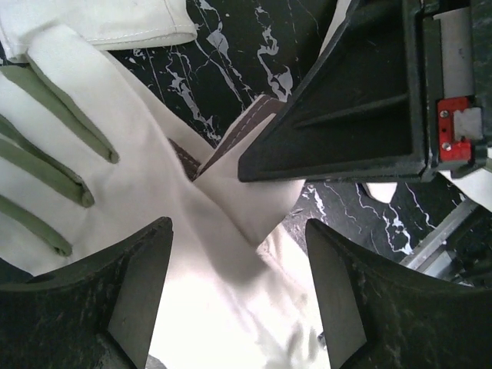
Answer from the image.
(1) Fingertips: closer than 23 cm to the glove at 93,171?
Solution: yes
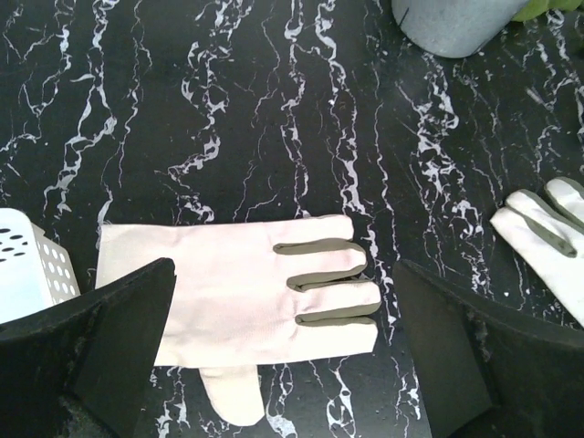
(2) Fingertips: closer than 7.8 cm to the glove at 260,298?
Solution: no
